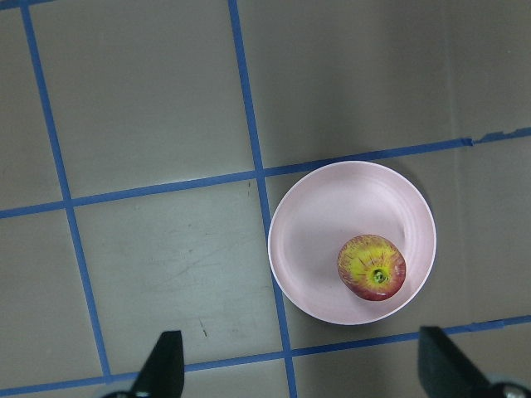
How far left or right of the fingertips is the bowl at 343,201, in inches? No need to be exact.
3 right
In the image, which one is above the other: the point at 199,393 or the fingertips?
the fingertips
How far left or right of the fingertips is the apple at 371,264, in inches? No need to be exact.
4 right
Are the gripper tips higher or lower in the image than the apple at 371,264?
lower
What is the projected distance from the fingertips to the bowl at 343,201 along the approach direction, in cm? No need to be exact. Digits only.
31
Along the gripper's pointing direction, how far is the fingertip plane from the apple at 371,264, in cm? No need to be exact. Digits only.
25
